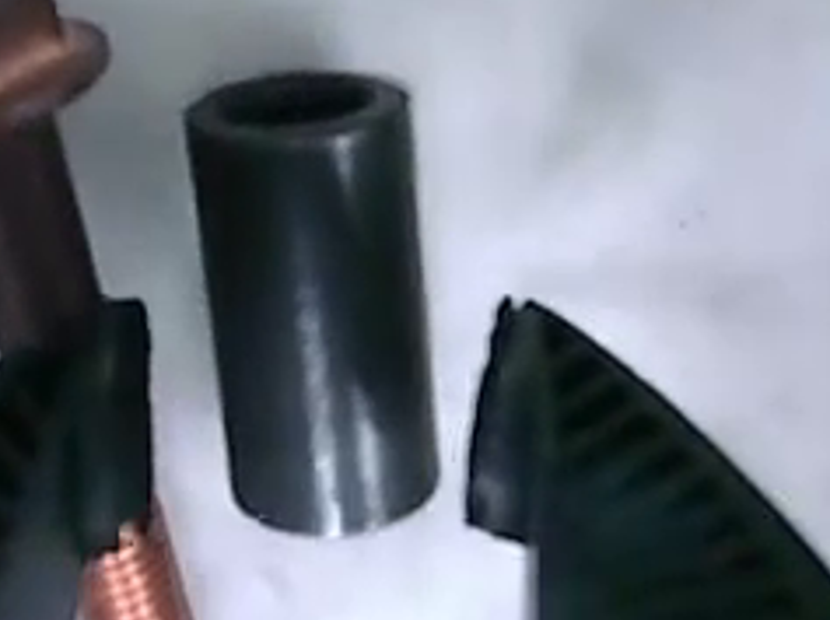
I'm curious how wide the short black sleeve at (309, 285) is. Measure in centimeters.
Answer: The short black sleeve at (309, 285): about 1.7 centimeters.
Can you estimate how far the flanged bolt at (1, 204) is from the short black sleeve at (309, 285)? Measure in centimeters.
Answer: About 2.4 centimeters, straight-line.
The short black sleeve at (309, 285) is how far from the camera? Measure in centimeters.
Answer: The short black sleeve at (309, 285) sits about 12.0 centimeters away.
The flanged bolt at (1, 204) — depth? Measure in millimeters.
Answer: About 121 millimeters from the camera.
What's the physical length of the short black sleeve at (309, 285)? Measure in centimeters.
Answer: Around 3.7 centimeters, longest side.
